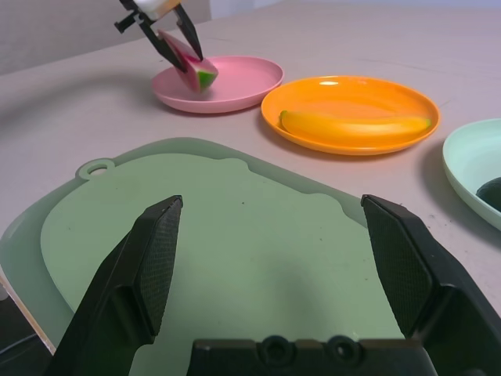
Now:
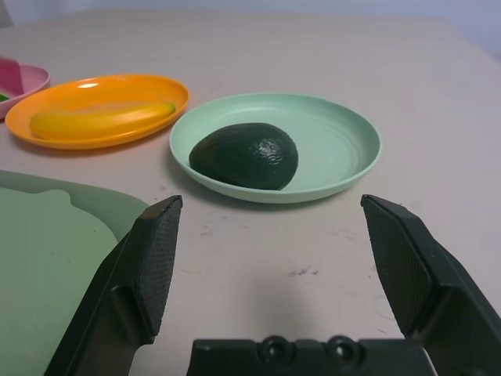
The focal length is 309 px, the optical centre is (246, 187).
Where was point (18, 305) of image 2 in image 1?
[330, 311]
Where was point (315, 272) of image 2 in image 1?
out of view
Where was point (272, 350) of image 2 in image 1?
on the gripper
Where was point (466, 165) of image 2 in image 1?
out of view
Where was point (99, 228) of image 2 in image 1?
hidden
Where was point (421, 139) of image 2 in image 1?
out of view
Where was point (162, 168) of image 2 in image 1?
[422, 189]
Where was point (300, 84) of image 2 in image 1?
out of view
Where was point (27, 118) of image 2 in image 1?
[274, 113]
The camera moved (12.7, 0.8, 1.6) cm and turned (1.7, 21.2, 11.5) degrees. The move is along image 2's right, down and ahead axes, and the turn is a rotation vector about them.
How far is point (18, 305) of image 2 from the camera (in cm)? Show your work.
Same point in image 1: (330, 311)
Lens distortion: small
With the camera's turn undone = (330, 311) rotated by (-1.7, -21.2, -11.5) degrees = (238, 309)
Shift in x = 238 - 18 = 220 px
Pixels from centre = 238 - 246 = -8 px
Depth = (focal length * move right - pixels from centre * move ahead) / shift = (309 * 12.7 - (-8) * 1.6) / 220 = (3924.3 - (-12.8)) / 220 = 3937.1 / 220 = 17.9 cm
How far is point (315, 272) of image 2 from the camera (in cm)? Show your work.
Same point in image 1: out of view, so can't triangulate
Depth by eye: about 20.1 cm
